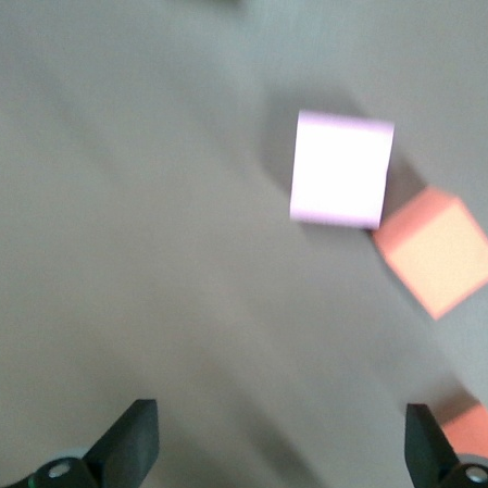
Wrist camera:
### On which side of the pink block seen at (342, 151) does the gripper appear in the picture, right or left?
Left.

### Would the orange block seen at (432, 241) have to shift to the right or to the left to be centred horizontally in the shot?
Left.

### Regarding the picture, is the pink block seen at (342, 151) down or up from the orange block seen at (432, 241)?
Up.

